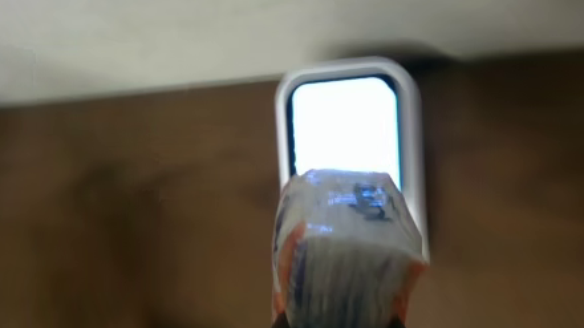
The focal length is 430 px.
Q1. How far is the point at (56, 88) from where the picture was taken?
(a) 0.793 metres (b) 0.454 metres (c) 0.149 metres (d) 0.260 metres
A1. (b) 0.454 metres

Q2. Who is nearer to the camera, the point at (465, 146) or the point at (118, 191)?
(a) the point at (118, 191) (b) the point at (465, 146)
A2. (b) the point at (465, 146)

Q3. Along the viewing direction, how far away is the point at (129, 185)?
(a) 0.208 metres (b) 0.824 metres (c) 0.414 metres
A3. (c) 0.414 metres

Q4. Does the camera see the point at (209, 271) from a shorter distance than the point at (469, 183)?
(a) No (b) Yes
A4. (a) No

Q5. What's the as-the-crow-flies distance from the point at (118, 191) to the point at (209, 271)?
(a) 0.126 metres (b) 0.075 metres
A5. (a) 0.126 metres

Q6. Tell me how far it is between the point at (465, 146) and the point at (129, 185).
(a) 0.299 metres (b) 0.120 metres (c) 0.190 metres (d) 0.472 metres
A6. (a) 0.299 metres

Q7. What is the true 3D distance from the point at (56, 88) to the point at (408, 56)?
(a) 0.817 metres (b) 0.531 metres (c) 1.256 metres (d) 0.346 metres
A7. (d) 0.346 metres

